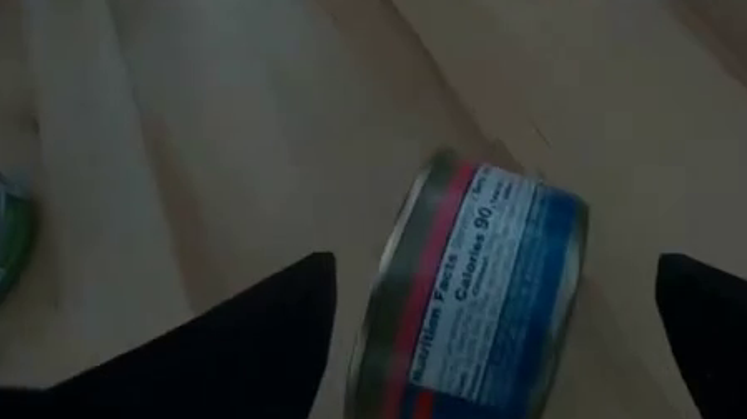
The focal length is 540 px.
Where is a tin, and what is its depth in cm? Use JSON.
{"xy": [466, 310], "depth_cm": 12.0}
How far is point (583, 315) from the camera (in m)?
0.194
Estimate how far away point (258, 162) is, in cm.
24.0
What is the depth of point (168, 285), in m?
0.214
